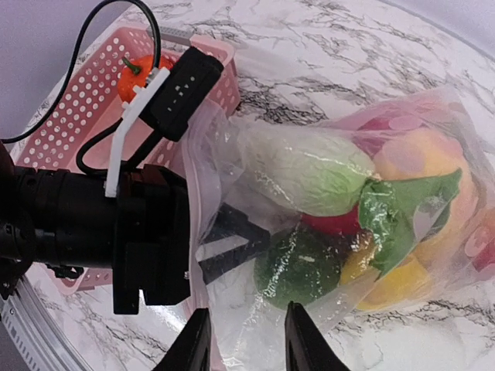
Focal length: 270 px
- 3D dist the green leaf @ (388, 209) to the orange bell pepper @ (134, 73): 31.2 centimetres
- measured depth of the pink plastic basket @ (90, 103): 33.3 centimetres
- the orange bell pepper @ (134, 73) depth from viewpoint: 29.7 centimetres
